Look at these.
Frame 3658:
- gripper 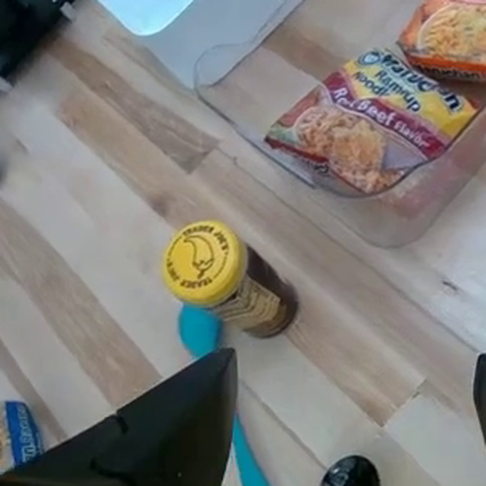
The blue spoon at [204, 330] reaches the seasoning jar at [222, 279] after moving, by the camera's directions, 30mm right, 37mm up and 102mm back.
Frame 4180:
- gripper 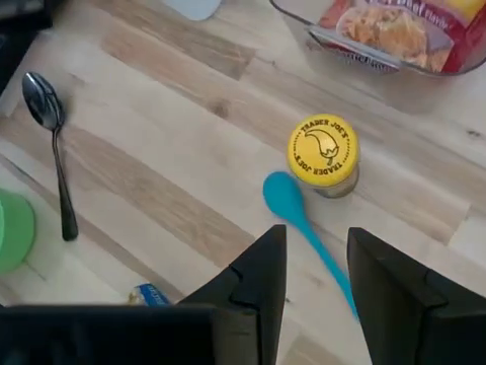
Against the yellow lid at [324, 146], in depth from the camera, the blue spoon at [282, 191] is farther.
